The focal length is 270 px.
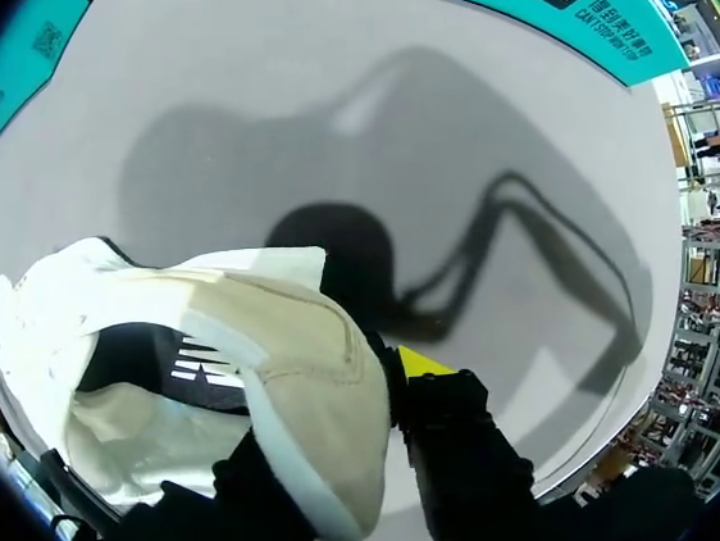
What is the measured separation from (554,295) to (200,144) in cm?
26.7

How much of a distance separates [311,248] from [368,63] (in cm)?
12.0

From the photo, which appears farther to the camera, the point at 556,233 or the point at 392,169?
the point at 556,233

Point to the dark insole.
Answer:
(167, 362)

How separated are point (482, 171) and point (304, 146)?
11.0cm

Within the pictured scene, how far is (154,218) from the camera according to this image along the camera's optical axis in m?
0.127

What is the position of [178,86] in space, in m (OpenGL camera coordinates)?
(-0.121, 0.116, -0.117)

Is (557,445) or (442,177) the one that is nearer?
(442,177)

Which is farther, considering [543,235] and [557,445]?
[557,445]

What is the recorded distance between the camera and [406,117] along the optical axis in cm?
14.2

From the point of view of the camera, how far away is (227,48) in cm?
11.8

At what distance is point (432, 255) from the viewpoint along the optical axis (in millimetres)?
154

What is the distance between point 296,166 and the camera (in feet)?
0.449

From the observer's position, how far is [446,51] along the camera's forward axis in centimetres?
13.9

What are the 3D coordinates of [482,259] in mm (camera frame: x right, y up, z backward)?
(77, 6, -159)

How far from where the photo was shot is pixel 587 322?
0.186 metres

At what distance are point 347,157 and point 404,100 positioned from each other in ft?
0.171

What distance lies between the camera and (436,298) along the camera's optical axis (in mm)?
157
